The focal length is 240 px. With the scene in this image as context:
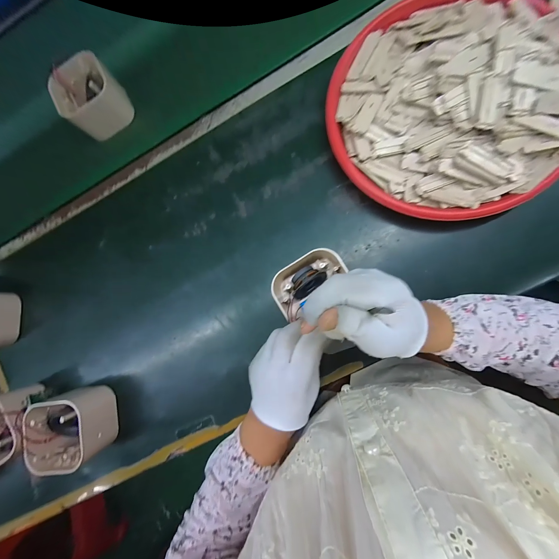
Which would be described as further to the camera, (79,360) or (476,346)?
(79,360)

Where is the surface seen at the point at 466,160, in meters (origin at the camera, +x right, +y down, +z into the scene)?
(0.219, -0.139, 0.282)

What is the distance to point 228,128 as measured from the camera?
0.370 meters

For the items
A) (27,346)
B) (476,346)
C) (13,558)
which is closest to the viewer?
(476,346)

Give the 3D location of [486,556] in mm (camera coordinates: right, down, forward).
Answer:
(111, 149, 130)

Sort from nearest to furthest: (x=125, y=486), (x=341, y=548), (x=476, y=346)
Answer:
(x=341, y=548), (x=476, y=346), (x=125, y=486)

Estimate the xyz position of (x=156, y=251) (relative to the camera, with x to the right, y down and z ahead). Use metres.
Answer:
(-0.188, -0.042, 0.370)

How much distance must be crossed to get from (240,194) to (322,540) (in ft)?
1.229

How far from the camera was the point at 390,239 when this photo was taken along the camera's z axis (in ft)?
1.067

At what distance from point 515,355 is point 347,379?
20.2 centimetres

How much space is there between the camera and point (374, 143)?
31.7 centimetres

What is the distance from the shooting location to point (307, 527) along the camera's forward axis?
17.8 centimetres

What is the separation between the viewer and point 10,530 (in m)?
0.380

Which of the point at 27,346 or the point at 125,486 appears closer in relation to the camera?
the point at 27,346

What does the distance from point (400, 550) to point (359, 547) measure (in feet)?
0.099

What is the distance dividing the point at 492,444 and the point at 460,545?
0.065 m

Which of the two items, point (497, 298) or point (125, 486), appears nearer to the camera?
point (497, 298)

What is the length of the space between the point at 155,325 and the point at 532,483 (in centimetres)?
41.1

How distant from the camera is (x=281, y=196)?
13.95 inches

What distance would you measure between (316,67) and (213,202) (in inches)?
9.60

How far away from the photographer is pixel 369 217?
33.1 cm

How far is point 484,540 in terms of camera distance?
0.134 meters

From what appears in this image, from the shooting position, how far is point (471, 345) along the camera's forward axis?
0.221 meters
